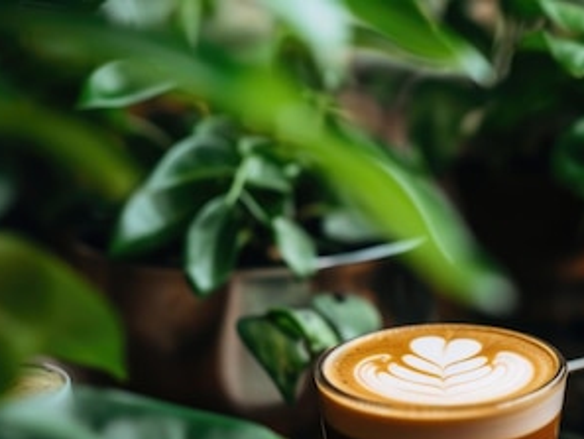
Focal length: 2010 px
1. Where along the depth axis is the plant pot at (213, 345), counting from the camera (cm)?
About 82.1cm.
